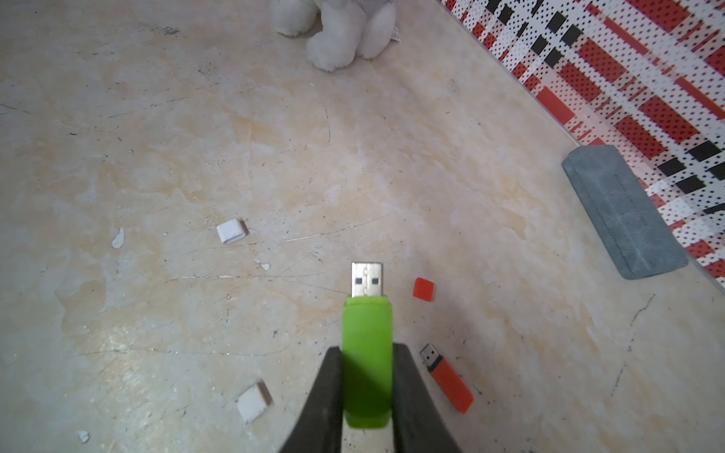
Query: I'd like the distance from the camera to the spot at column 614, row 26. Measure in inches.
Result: 13.5 in from the camera.
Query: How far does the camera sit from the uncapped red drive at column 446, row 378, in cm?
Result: It's 21.2 cm away.
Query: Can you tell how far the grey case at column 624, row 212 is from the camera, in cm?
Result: About 29.7 cm from the camera.
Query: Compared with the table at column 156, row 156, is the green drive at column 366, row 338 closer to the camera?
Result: Yep.
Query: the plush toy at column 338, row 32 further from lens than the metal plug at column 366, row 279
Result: Yep.
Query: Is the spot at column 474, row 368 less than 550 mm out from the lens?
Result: Yep.
